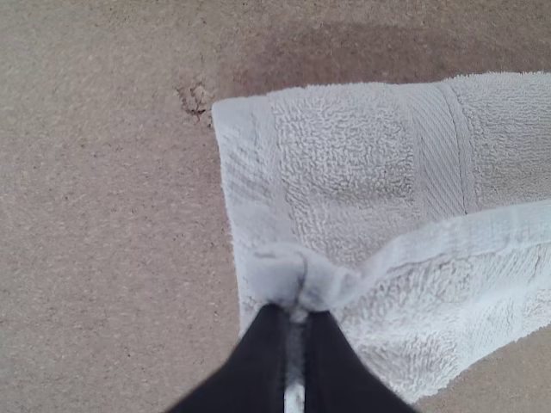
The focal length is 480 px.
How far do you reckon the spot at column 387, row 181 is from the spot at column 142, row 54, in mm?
Approx. 107 mm

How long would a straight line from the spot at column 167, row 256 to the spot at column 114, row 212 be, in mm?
Approx. 28 mm

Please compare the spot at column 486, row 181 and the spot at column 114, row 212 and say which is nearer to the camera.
The spot at column 486, row 181

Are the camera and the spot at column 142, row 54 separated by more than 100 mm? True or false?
True

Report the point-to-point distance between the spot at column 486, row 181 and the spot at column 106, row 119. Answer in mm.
Approx. 143 mm

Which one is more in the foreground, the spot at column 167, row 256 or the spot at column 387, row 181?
The spot at column 387, row 181

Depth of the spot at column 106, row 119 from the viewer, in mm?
Approx. 170 mm

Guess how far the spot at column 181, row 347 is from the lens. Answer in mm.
Approx. 180 mm

